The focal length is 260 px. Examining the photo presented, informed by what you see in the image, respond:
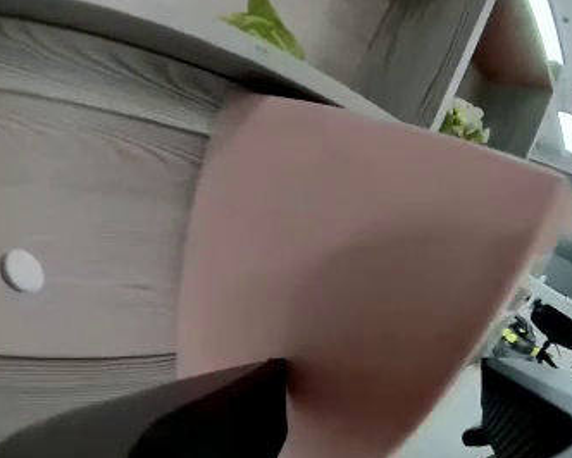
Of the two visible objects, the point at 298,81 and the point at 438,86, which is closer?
the point at 298,81

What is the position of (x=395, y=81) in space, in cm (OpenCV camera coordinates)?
(9.4, -14.2, 21.2)

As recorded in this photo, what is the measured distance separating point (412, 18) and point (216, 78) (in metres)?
0.199

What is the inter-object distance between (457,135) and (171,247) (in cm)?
32.4

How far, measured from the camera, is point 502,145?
305 mm

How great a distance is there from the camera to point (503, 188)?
5.3 cm

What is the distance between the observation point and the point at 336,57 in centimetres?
25.0

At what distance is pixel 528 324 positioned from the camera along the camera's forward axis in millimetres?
1324

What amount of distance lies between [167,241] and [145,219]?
0.108ft

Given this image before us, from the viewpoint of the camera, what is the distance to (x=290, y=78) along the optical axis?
129mm

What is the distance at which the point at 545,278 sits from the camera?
4.272 ft

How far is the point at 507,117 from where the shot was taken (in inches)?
11.73

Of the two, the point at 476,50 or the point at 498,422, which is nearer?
the point at 498,422

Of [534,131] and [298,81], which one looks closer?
[298,81]

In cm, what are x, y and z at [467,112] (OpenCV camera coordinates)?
(18.4, -13.1, 21.8)

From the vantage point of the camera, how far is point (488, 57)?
0.889ft

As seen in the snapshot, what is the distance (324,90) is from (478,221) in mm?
114
